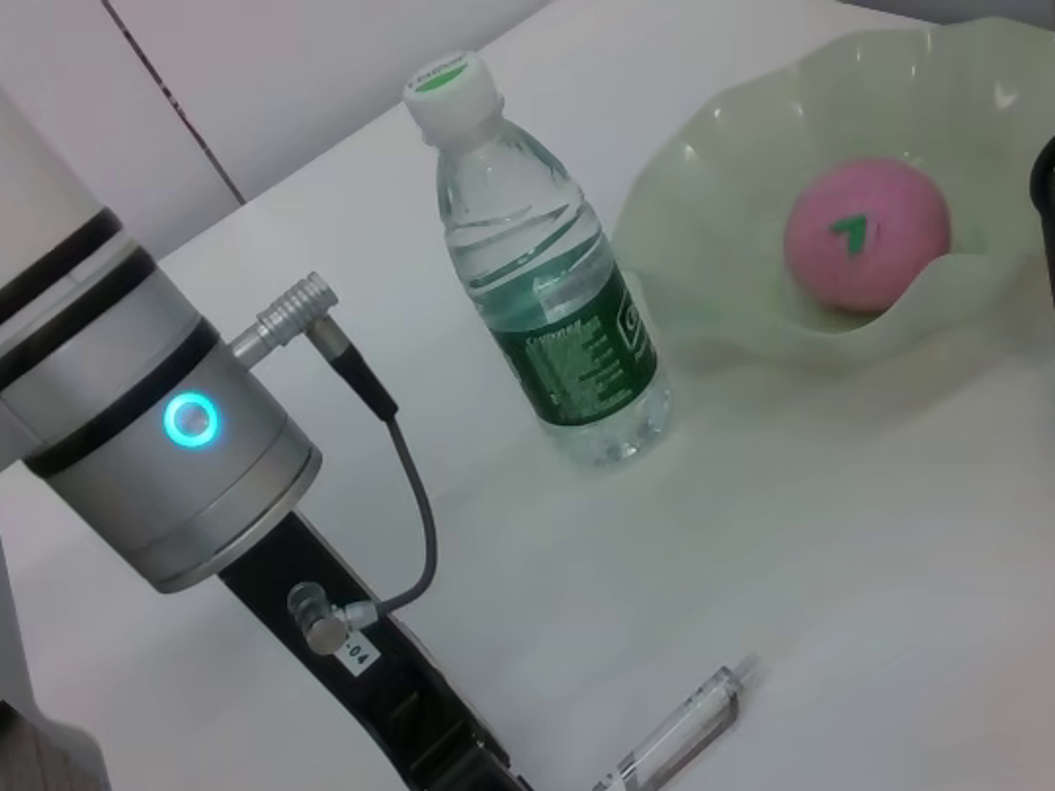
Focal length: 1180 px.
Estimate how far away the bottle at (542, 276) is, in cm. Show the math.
True span ≈ 18.1 cm
Endpoints: (435, 62), (632, 455)
Span in pixels = sqrt((632 - 435)^2 + (455 - 62)^2) = 440 px
Distance = focal length * true span / span in pixels = 1180 * 18.1 / 440 = 48.5 cm
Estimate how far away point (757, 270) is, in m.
0.563
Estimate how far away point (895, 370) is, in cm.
49.0
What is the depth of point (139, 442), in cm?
27.3
